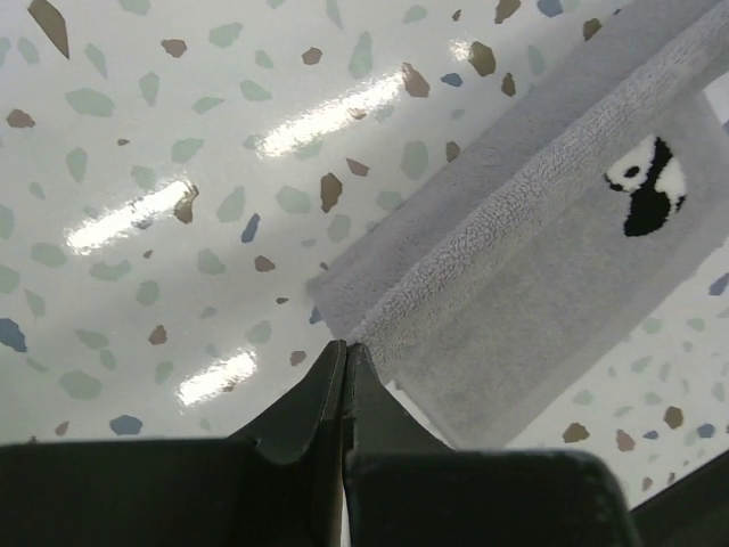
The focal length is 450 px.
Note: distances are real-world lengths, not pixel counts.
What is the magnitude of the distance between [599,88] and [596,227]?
0.266 feet

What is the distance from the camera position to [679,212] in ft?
0.92

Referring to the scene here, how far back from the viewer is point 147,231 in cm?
22.4

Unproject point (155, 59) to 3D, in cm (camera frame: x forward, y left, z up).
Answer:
(21.2, 10.4, 10.5)

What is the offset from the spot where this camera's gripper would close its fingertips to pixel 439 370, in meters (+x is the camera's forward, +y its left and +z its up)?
(0.114, -0.048, -0.031)

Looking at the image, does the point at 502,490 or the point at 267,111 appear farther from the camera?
the point at 267,111

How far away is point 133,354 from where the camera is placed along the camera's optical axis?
0.762 feet

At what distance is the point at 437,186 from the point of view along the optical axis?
24.1 cm

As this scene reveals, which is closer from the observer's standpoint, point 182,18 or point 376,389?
point 376,389

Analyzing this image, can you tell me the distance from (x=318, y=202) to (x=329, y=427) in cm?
17.3

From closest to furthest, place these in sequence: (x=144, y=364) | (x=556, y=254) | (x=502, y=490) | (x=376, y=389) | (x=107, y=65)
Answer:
(x=502, y=490) < (x=376, y=389) < (x=107, y=65) < (x=144, y=364) < (x=556, y=254)

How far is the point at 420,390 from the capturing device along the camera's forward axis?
26.3 centimetres

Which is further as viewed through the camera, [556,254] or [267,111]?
[556,254]

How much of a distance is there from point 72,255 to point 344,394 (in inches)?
7.50

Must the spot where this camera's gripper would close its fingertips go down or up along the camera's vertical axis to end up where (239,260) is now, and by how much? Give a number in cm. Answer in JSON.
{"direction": "up", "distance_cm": 3.3}

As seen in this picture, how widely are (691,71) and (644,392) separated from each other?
0.697ft

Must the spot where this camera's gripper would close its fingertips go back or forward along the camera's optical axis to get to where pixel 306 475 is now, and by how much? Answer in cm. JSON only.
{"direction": "back", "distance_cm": 9.7}

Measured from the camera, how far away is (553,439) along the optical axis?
0.29m

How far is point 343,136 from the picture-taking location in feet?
0.77

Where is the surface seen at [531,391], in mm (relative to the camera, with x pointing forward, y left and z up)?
(279, -101, -72)

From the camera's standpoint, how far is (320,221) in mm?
240

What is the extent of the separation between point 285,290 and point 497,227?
0.12m

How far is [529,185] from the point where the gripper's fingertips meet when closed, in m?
0.10

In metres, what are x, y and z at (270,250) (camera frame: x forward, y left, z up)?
(0.237, 0.054, 0.014)

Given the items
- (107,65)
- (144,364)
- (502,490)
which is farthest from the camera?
(144,364)

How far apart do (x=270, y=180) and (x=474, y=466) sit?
217 mm

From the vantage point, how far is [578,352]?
281mm
